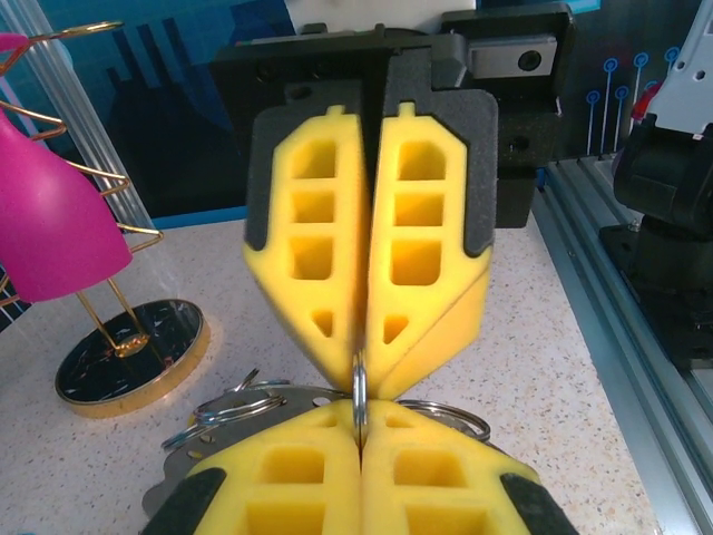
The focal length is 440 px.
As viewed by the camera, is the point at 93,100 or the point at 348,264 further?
the point at 93,100

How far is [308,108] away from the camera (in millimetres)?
108

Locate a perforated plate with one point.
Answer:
(224, 407)

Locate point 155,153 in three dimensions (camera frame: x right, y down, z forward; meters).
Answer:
(-0.348, -0.196, 0.746)

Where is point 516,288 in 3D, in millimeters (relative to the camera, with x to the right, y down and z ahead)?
(161, 21, 436)

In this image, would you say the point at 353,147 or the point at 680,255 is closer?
the point at 353,147

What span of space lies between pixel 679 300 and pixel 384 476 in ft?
1.34

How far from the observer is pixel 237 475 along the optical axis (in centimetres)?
6.4

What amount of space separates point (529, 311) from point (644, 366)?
0.10m

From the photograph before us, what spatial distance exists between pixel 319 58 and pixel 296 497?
102 mm

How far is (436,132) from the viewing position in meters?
0.10

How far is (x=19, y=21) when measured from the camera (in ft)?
2.04

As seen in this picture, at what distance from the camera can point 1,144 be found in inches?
11.27

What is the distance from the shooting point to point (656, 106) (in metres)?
0.32

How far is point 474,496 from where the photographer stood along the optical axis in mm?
60

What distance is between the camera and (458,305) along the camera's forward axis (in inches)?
3.50

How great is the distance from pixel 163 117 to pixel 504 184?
70.9 centimetres

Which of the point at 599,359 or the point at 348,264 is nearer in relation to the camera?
the point at 348,264
